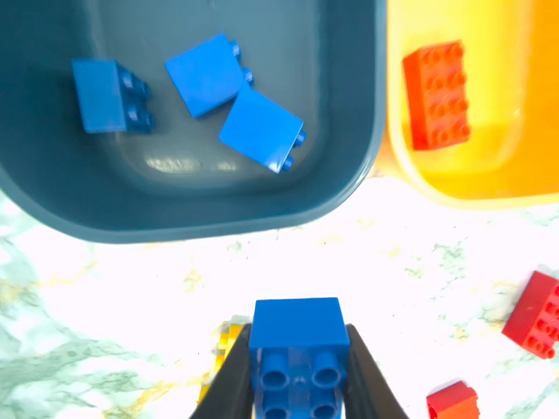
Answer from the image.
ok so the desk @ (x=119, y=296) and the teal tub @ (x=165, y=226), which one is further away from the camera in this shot the desk
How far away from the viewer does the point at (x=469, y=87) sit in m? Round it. 0.18 m
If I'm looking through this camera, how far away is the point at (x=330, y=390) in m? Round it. 0.07 m
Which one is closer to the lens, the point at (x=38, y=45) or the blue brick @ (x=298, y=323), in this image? the blue brick @ (x=298, y=323)
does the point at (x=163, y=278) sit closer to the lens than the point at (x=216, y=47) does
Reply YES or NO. NO
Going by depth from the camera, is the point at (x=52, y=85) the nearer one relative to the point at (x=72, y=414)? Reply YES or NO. YES
